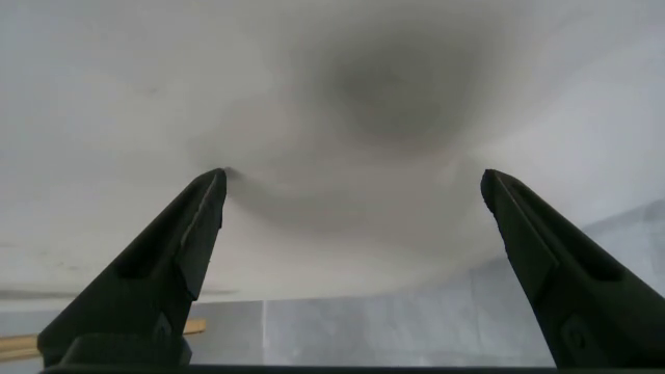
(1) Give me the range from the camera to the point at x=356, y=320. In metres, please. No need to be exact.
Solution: 0.77
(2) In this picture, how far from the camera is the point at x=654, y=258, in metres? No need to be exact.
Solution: 0.50
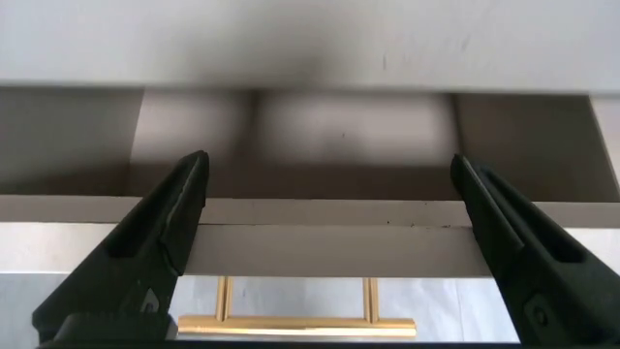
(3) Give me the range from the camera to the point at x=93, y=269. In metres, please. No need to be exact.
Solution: 0.07
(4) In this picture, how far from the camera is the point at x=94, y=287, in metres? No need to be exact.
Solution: 0.07
